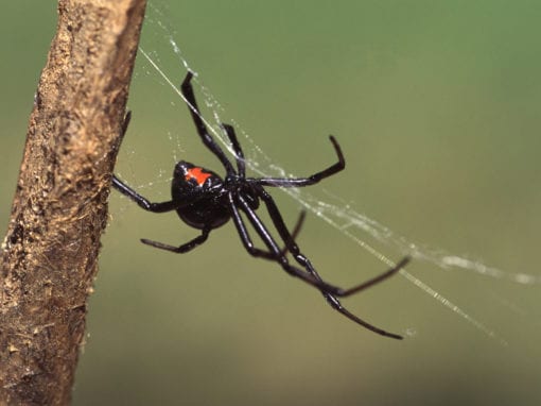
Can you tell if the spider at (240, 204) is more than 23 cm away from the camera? no
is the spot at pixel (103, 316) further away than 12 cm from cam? yes
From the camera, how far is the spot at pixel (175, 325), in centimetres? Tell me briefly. Roughly 17.6 cm.
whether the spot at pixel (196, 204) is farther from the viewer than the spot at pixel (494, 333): no
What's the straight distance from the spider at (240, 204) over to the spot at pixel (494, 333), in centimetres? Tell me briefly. 6.1 cm or so.
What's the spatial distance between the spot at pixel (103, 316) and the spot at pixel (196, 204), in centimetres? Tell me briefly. Looks like 5.4 cm.
